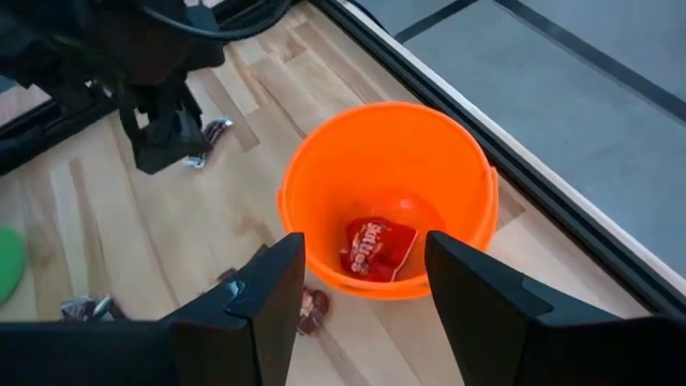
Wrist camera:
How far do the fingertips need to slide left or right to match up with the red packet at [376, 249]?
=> 21 mm right.
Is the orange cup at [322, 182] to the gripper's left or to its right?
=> Left.
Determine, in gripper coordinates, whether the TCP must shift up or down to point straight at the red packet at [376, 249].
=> Down.
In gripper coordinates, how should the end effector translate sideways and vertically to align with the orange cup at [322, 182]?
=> 28 mm left and 42 mm down.
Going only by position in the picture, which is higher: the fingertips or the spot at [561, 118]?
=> The spot at [561, 118].
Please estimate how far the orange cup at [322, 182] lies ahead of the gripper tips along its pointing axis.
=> 186 mm.
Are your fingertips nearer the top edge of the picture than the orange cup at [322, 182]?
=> No.
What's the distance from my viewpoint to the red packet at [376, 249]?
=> 321 mm.
